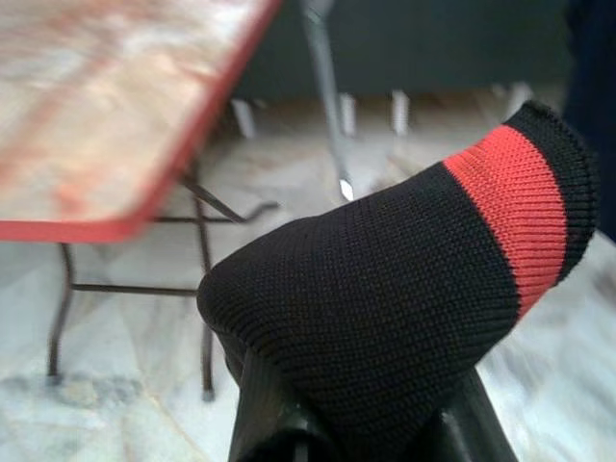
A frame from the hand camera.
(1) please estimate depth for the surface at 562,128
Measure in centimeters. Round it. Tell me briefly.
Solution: The distance between the lens and the surface at 562,128 is 7 cm.
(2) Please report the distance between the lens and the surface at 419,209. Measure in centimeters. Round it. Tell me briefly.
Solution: Along the camera's viewing axis, the surface at 419,209 is 7 cm out.
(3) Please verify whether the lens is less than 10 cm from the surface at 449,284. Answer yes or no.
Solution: Yes
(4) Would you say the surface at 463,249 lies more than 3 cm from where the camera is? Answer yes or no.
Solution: Yes
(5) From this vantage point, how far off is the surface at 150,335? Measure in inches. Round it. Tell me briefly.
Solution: From the viewpoint of this photo, the surface at 150,335 is 39 in away.
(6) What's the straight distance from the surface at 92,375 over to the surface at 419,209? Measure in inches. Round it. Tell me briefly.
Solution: A string stretched from the surface at 92,375 to the surface at 419,209 would measure 43 in.
